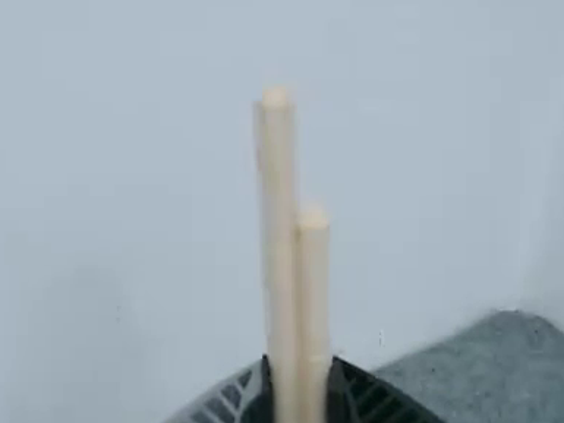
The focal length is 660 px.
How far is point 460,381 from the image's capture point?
566mm

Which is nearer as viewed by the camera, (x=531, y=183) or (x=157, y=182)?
(x=157, y=182)

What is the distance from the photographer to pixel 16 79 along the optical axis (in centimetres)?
31.3

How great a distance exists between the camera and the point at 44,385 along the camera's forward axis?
37.9 cm

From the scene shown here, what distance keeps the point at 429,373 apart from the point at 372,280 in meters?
0.118

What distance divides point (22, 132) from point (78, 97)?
3.1 centimetres

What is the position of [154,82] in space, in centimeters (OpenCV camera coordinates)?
(-6.5, -6.5, 35.2)

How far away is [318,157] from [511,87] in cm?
20.0

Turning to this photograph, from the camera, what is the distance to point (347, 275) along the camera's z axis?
0.503m

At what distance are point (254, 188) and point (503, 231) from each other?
0.304 metres

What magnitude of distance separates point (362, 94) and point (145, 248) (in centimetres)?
17.3

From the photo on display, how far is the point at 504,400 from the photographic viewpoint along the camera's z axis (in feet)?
1.781

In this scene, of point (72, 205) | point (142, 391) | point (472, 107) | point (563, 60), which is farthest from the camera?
point (563, 60)

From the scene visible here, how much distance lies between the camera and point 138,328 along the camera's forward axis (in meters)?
0.403

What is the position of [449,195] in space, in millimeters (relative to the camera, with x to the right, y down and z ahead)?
(138, -14, 542)

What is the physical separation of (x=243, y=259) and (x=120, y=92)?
138 mm

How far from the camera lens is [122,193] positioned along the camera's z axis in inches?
14.33

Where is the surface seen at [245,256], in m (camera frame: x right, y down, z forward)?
(-0.024, 0.030, 0.432)

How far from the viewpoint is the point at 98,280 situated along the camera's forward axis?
0.375m

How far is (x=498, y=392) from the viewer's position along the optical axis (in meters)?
0.553

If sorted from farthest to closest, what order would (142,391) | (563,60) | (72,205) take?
1. (563,60)
2. (142,391)
3. (72,205)

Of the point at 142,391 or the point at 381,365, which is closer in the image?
the point at 142,391
